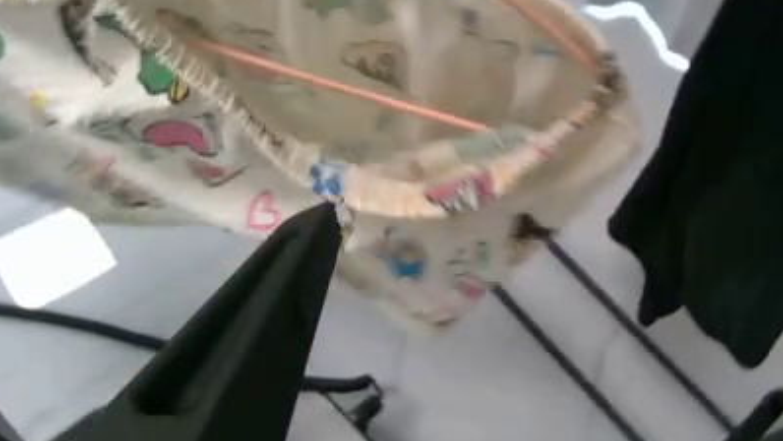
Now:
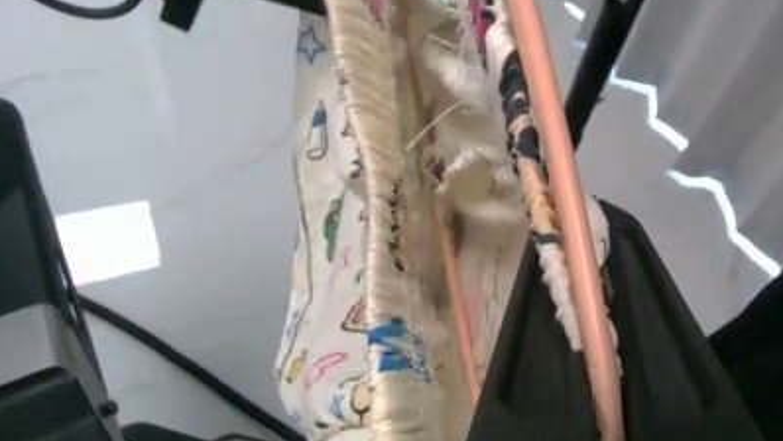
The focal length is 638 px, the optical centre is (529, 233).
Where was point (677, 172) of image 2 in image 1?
[593, 6]
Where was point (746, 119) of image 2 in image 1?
out of view
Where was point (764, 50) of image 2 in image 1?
out of view
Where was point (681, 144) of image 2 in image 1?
out of view
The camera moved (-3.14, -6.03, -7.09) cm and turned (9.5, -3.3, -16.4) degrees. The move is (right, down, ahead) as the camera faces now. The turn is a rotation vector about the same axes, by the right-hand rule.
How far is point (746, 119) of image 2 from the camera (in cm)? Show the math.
Same point in image 1: out of view, so can't triangulate
Estimated depth ≈ 151.4 cm
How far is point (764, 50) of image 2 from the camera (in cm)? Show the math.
Same point in image 1: out of view, so can't triangulate
Estimated depth ≈ 137.6 cm
